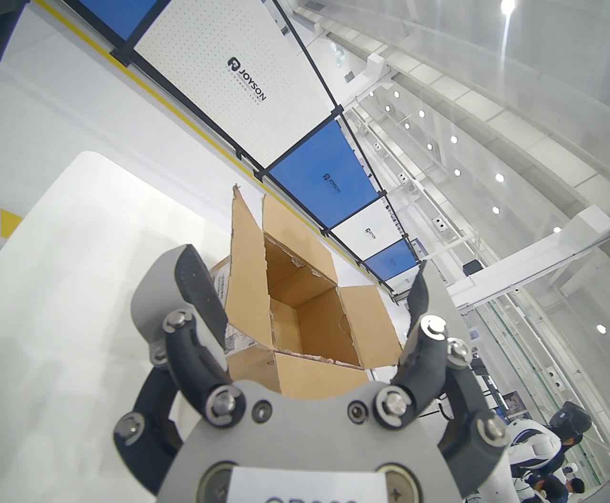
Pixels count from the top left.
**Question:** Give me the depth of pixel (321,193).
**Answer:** approx. 3094 mm

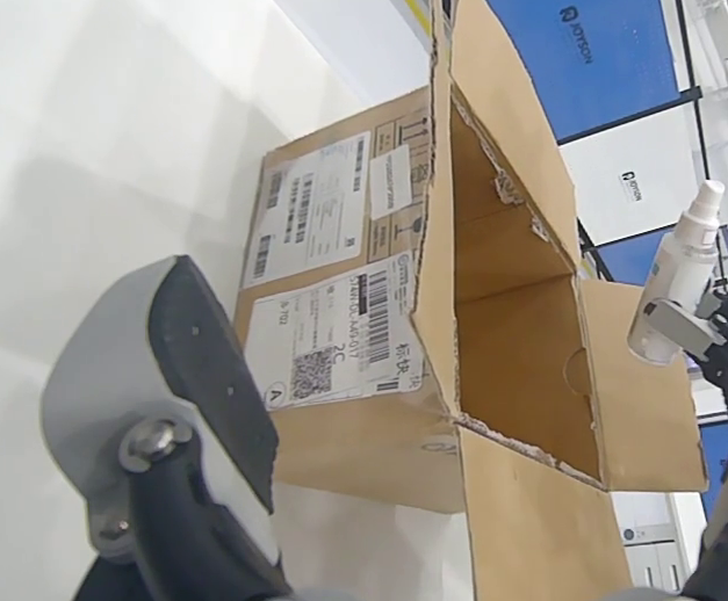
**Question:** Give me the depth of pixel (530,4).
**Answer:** approx. 2484 mm

